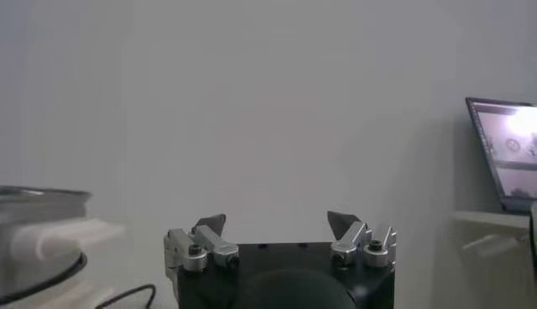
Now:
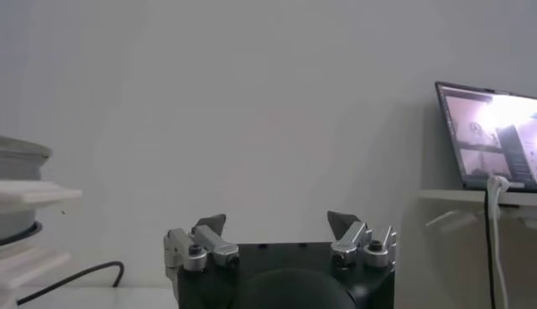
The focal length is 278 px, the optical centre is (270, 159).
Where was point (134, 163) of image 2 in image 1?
[165, 187]
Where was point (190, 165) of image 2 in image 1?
[219, 189]
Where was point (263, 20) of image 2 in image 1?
[288, 44]
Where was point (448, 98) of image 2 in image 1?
[481, 114]
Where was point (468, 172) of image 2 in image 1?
[507, 193]
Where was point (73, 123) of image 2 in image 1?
[109, 150]
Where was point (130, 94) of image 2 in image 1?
[161, 121]
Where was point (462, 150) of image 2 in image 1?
[499, 169]
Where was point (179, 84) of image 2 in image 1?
[208, 110]
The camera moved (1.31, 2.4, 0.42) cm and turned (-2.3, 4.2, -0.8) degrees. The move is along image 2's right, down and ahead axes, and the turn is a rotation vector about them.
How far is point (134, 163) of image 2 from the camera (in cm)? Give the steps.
Same point in image 1: (165, 187)
Lens distortion: small
Without the rotation = (165, 187) rotated by (2.3, -4.2, 0.8) degrees = (141, 175)
Disparity in y = 175 − 163 = 12 px
Pixels from centre = 175 − 159 = 16 px
Depth = (focal length × move down − pixels from centre × move ahead) / disparity = (278 × 2.4 − 16 × 0.42) / 12 = (667.2 − 6.72) / 12 = 660.48 / 12 = 55.0 cm
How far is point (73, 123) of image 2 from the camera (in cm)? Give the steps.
Same point in image 1: (109, 150)
Lens distortion: small
Without the rotation = (109, 150) rotated by (2.3, -4.2, 0.8) degrees = (80, 136)
Disparity in y = 136 − 123 = 13 px
Pixels from centre = 136 − 159 = -23 px
Depth = (focal length × move down − pixels from centre × move ahead) / disparity = (278 × 2.4 − (-23) × 0.42) / 13 = (667.2 − (-9.66)) / 13 = 676.86 / 13 = 52.1 cm
